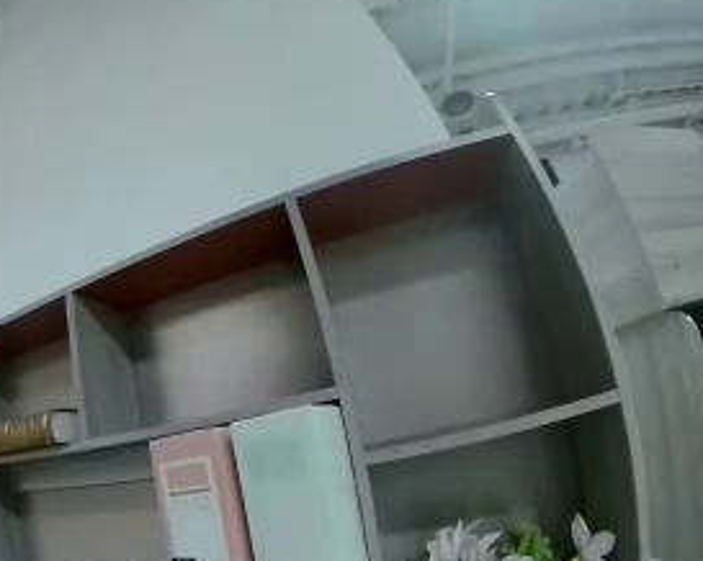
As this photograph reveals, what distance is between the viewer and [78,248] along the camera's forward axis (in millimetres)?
598

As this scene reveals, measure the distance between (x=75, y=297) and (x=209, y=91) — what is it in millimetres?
463

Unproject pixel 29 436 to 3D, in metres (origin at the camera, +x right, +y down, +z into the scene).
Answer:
(-0.370, 0.178, 0.327)

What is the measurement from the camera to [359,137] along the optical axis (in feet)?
2.038

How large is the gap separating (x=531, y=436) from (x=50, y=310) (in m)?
0.649

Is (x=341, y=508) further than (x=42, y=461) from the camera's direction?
No

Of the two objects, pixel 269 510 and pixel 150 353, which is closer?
pixel 269 510

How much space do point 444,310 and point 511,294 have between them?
0.086 m

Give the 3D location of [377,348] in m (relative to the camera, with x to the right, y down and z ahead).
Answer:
(0.034, 0.083, 0.507)

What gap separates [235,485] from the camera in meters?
0.228

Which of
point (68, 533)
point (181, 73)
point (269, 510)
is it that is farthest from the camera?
point (181, 73)

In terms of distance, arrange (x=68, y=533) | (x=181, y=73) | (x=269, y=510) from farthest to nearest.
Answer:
(x=181, y=73), (x=68, y=533), (x=269, y=510)

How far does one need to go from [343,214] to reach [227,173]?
235mm

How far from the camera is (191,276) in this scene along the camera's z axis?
1.663 ft

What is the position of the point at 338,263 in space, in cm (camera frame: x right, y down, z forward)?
(-1.6, -2.2, 54.5)

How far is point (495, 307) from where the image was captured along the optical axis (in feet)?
1.697

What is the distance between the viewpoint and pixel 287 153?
0.621 metres

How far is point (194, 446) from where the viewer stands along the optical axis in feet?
0.762

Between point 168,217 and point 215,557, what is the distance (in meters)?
0.535

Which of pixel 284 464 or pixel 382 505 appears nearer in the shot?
pixel 284 464

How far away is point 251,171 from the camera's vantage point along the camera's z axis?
61.4 centimetres

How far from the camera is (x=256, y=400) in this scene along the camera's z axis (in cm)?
49.0

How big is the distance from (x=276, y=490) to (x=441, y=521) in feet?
1.016
